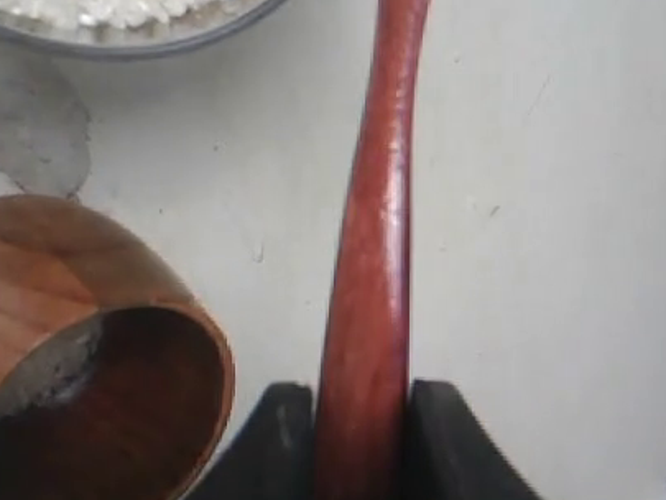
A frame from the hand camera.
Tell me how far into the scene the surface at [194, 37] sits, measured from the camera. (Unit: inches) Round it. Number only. 7
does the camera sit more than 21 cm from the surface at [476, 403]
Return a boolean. True
